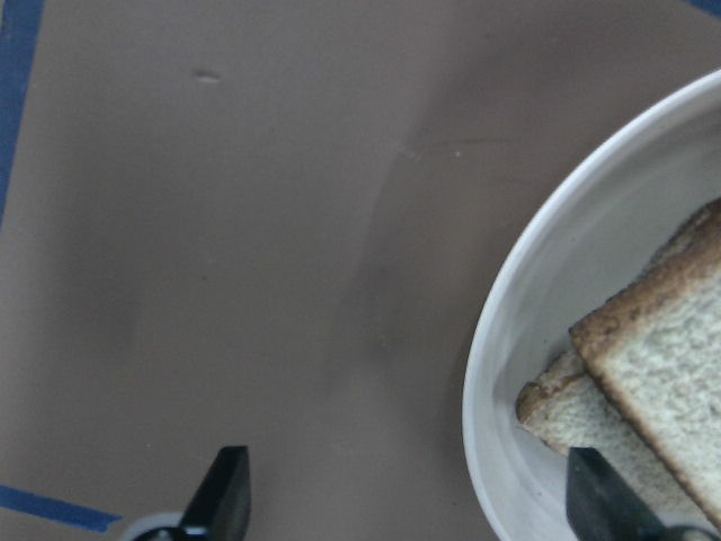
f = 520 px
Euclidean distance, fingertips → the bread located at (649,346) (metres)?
Approximately 0.078 metres.
